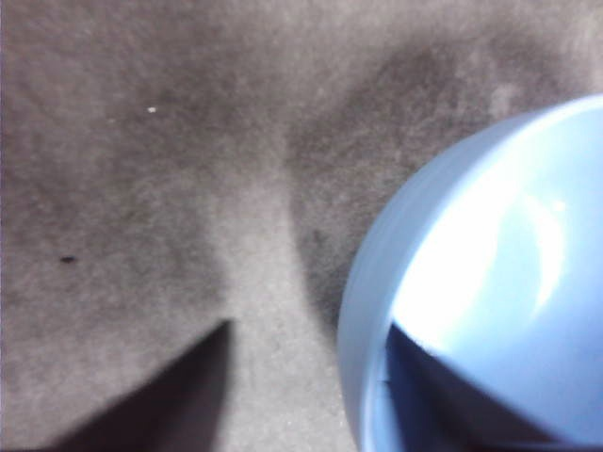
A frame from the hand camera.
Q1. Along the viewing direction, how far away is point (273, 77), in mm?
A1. About 130 mm from the camera.

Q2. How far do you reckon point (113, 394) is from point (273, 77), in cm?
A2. It's about 10.8 cm.

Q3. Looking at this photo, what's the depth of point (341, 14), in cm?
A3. I'd estimate 13.3 cm.

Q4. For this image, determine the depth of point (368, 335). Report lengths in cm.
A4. Somewhere near 9.4 cm.

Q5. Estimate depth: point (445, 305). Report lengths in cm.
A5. It's roughly 15.2 cm from the lens.

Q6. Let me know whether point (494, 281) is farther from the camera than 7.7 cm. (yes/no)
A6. Yes.

